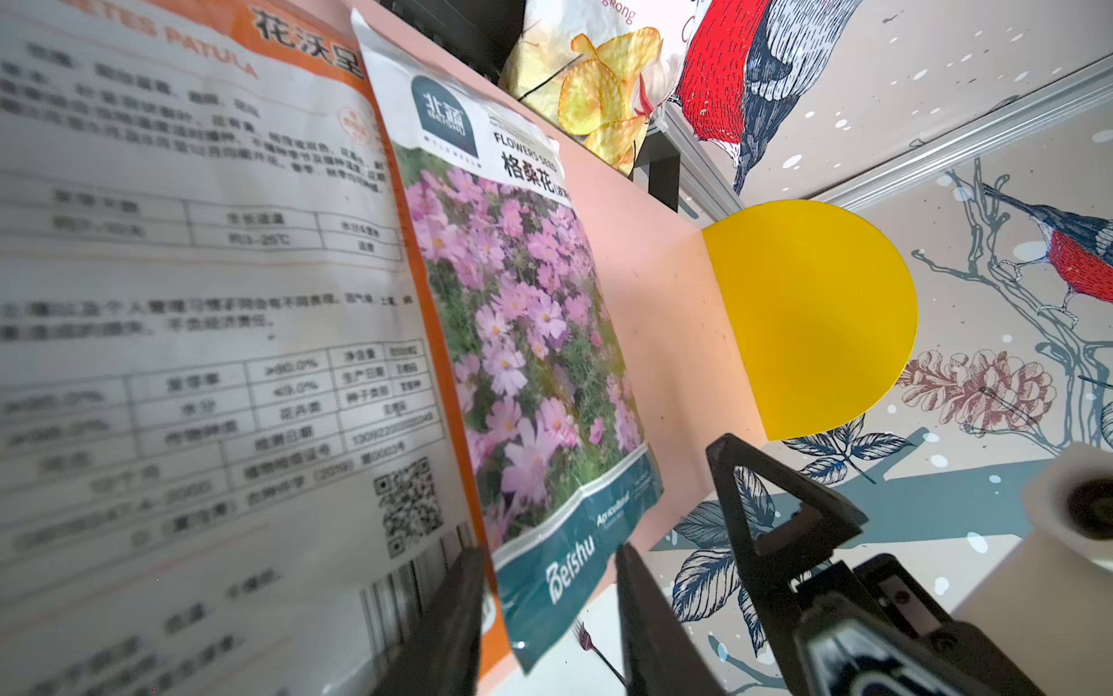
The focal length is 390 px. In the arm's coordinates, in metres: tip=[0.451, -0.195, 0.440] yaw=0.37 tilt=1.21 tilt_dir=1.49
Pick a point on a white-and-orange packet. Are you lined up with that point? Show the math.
White-and-orange packet: pixel (199, 301)
Where the gripper would land, going straight down: (528, 562)
Error right in the picture ≈ -0.080 m
Error up in the picture ≈ 0.035 m
Picture right, in the arm's axes = (cos(yaw), sin(yaw)) = (cos(0.37), sin(0.37)) = (0.932, 0.362)
Picture up, in the arm's axes = (-sin(yaw), cos(yaw)) = (-0.362, 0.932)
Move = error right × picture right + error up × picture up = -0.080 × (0.932, 0.362) + 0.035 × (-0.362, 0.932) = (-0.087, 0.004) m
New position = tip + move = (0.451, -0.195) + (-0.087, 0.004) = (0.364, -0.191) m
Distance to move = √((-0.087)² + 0.004²) = 0.087 m
Lined up (within 0.02 m)? 0.087 ≥ 0.02, so no
